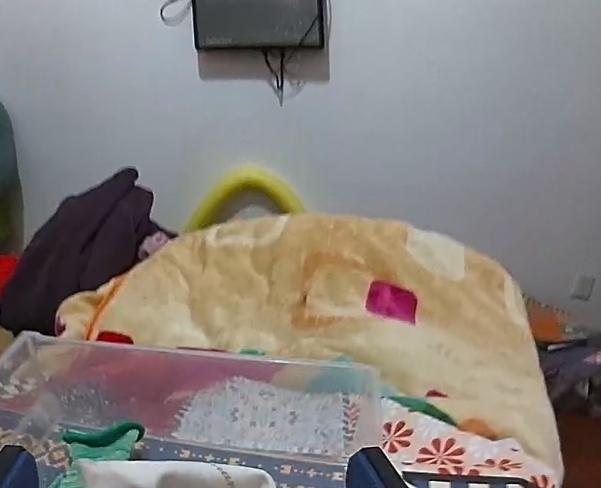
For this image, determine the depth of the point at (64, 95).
153.8 centimeters
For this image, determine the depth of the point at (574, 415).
132.4 centimeters
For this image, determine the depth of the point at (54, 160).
162.2 centimeters
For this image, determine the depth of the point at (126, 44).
147.2 centimeters
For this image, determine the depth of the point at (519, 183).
153.4 centimeters
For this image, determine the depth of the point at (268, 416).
31.0 centimeters
